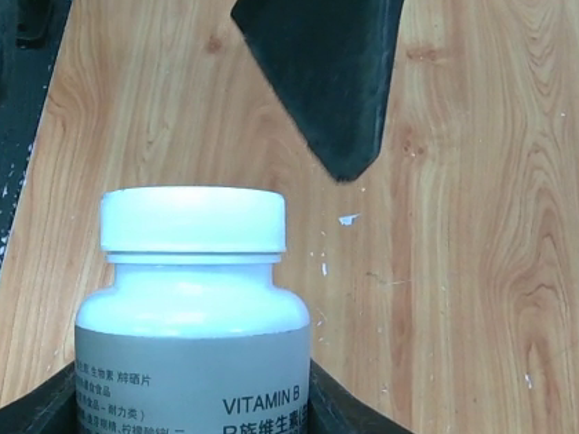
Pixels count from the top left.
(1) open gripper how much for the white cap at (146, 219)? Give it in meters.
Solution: Something like 0.012 meters.
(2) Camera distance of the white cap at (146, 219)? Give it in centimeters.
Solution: It's about 9.7 centimeters away.
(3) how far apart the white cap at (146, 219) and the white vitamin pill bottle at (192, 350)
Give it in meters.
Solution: Best guess: 0.025 meters.
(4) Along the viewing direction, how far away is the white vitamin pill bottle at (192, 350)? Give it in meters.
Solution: Its depth is about 0.092 meters.
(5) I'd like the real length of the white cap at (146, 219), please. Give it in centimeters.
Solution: It comes to about 3.6 centimeters.
